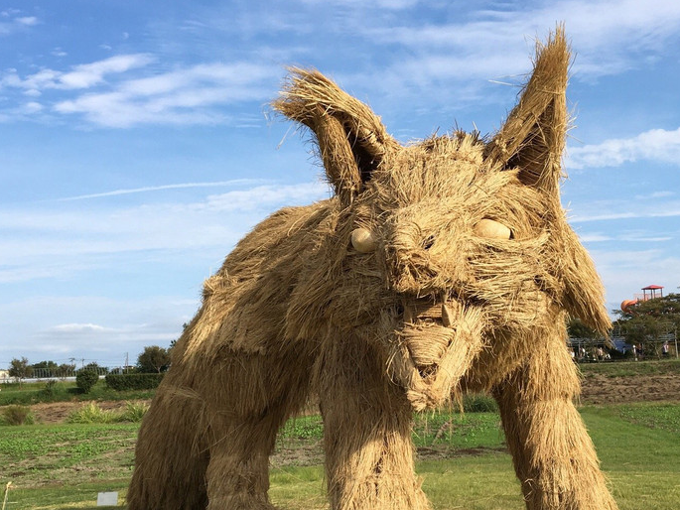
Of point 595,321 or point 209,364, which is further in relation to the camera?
point 209,364

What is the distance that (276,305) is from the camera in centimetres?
629

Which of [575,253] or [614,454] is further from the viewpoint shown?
[614,454]

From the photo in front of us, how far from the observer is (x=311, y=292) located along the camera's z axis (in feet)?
14.6

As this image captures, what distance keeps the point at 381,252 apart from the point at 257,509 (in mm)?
3716

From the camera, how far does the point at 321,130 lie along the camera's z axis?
4500 mm

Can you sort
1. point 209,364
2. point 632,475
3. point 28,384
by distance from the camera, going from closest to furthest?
1. point 209,364
2. point 632,475
3. point 28,384

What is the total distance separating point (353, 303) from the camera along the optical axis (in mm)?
4119

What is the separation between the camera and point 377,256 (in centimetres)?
392

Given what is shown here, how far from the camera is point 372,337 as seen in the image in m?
4.08

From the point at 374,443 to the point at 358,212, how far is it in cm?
144

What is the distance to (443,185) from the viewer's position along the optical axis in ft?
13.5

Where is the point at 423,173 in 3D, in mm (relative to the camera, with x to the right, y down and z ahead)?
(467, -456, 4232)

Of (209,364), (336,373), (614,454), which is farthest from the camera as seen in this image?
(614,454)

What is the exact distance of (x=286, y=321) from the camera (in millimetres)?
4855

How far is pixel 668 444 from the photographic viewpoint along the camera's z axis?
1481 cm

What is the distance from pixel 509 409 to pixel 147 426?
4607 mm

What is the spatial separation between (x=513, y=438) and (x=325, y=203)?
241cm

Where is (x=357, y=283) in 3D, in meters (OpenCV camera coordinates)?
(0.10, 0.15, 4.09)

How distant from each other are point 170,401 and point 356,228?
15.5ft

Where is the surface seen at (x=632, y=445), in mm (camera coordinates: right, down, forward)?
(5800, 3762, 14736)

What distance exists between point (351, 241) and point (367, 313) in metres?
0.41

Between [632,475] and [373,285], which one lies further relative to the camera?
[632,475]
